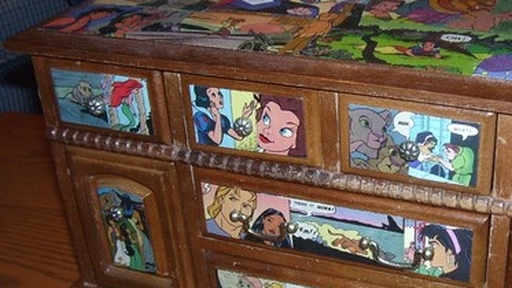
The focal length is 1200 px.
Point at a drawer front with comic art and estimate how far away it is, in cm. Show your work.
Position in the image: (345, 228)
Edges: (202, 203), (485, 253)
Size in the image = sqrt((485 - 202)^2 + (253 - 203)^2) = 287 px
Real size ≈ 13.3 cm
Depth = focal length * real size / size in the image = 1200 * 13.3 / 287 = 55.6 cm
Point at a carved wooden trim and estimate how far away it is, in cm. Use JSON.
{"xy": [376, 188], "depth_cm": 54.2}
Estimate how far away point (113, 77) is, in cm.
55.9
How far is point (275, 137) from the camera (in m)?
0.55
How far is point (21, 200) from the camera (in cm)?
75.8
